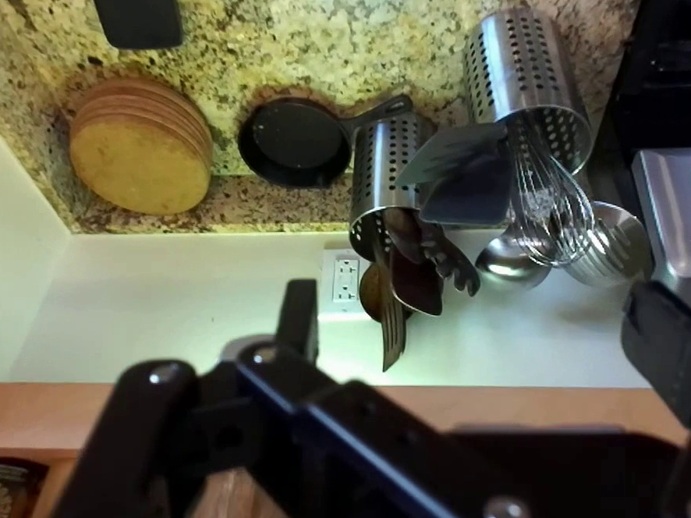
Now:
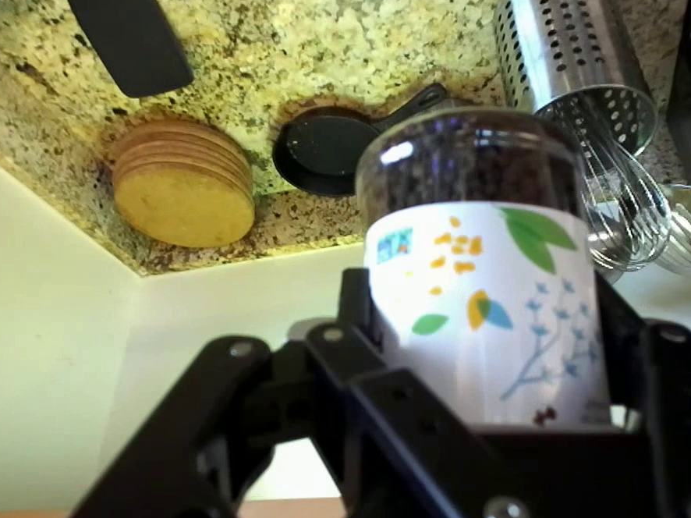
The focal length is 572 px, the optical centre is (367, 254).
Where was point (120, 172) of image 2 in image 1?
[84, 118]
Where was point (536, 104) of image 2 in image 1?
[497, 115]
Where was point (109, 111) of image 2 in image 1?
[84, 59]
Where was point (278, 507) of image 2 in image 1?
hidden
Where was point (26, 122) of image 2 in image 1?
out of view
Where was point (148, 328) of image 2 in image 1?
[73, 284]
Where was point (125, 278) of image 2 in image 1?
[57, 231]
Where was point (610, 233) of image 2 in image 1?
[540, 241]
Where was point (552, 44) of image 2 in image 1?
[517, 70]
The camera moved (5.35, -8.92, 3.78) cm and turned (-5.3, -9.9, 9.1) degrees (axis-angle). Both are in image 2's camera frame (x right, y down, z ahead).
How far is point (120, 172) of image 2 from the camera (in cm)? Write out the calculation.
Match in image 1: (84, 118)
Lens distortion: small
Corrected for the turn = (84, 118) rotated by (5.3, 9.9, -9.1) degrees = (173, 110)
Parallax in y = 110 - 172 = -62 px
Pixels from centre = 110 - 254 = -144 px
Depth = (focal length × move down - pixels from centre × move ahead) / parallax = (572 × (-8.92) - (-144) × 3.78) / (-62) = (-5102.24 - (-544.32)) / (-62) = -4557.92 / (-62) = 73.5 cm
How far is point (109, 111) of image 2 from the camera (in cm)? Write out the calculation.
Match in image 1: (84, 59)
Lens distortion: small
Corrected for the turn = (84, 59) rotated by (5.3, 9.9, -9.1) degrees = (162, 53)
Parallax in y = 53 - 111 = -58 px
Pixels from centre = 53 - 254 = -201 px
Depth = (focal length × move down - pixels from centre × move ahead) / parallax = (572 × (-8.92) - (-201) × 3.78) / (-58) = (-5102.24 - (-759.78)) / (-58) = -4342.46 / (-58) = 74.9 cm
